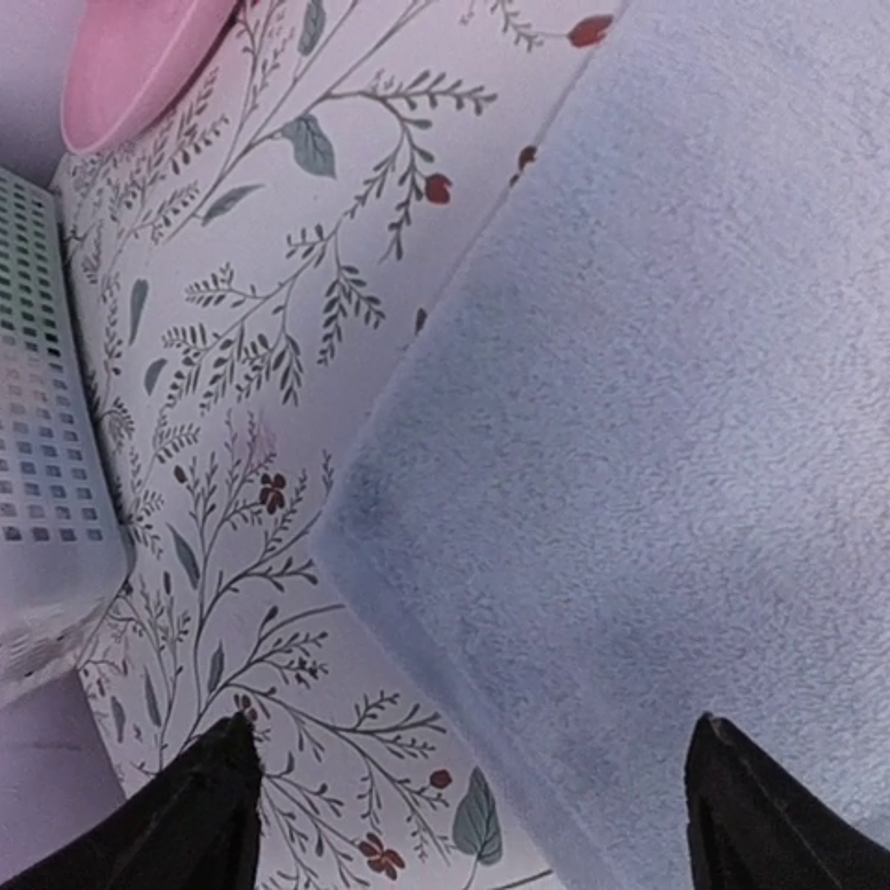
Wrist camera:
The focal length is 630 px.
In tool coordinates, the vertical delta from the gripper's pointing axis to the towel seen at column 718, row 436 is 36 mm up.
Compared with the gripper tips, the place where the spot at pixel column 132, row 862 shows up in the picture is lower.
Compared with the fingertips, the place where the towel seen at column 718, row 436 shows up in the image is higher.
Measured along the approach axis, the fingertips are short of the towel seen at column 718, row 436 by 44 mm.
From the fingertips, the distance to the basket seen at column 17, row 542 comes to 210 mm.
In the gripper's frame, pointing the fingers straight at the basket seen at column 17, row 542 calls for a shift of 180 mm left and 38 mm down.
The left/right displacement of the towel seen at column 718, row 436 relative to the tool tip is 48 mm right.
